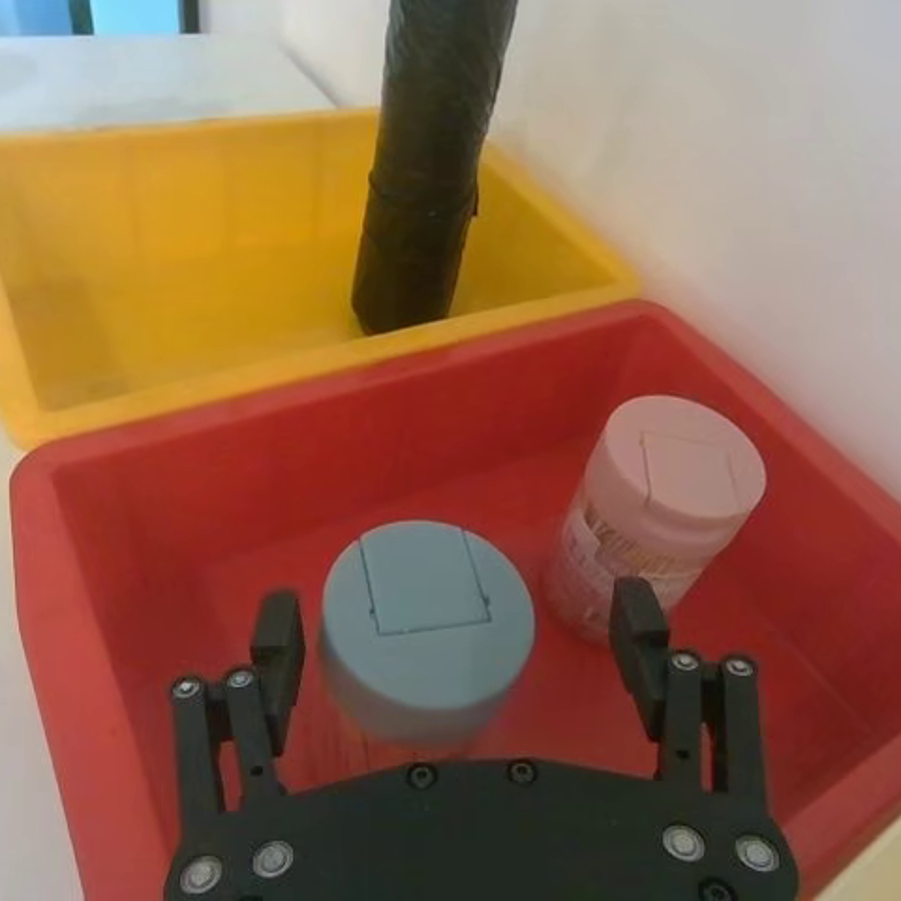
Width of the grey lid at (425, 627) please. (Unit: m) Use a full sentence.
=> To grasp the grey lid at (425, 627), the gripper must open about 0.048 metres.
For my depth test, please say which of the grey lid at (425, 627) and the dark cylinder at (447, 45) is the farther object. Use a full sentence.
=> Of the grey lid at (425, 627) and the dark cylinder at (447, 45), the one sitting further away is the dark cylinder.
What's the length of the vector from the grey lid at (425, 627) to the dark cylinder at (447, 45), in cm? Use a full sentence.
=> As the crow flies, the grey lid at (425, 627) to the dark cylinder at (447, 45) is 20.0 centimetres.
